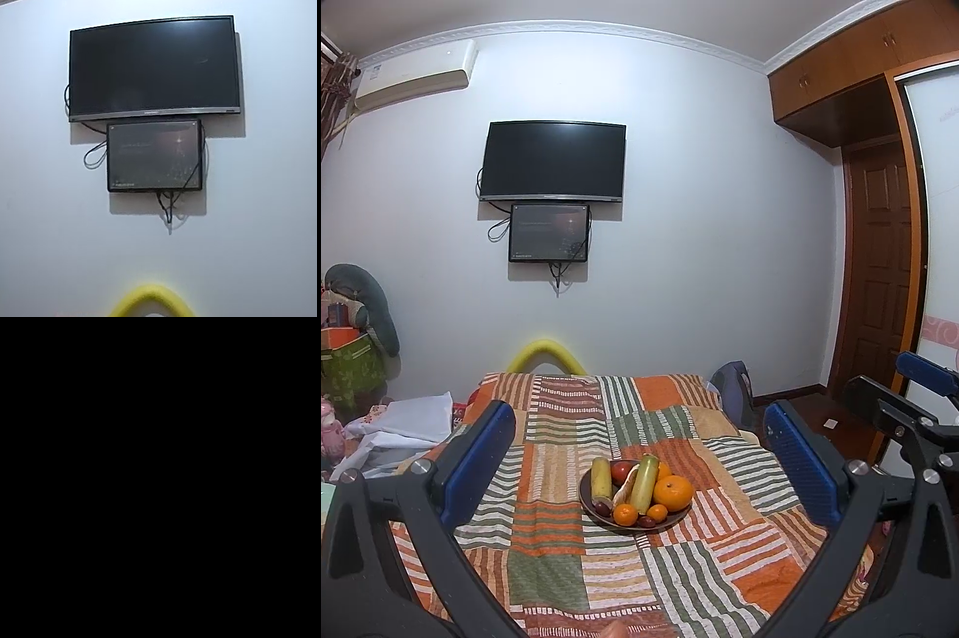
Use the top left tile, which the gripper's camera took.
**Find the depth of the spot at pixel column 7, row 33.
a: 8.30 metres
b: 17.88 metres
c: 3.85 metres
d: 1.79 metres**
d

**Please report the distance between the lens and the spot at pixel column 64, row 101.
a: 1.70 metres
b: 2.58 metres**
a

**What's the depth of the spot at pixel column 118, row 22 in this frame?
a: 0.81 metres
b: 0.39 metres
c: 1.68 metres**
c

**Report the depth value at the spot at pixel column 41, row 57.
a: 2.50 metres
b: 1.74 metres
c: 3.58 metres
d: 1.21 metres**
b

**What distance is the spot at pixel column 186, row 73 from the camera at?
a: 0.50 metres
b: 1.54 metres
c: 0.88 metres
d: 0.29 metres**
b

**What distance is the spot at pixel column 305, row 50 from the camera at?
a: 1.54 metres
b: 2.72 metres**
a

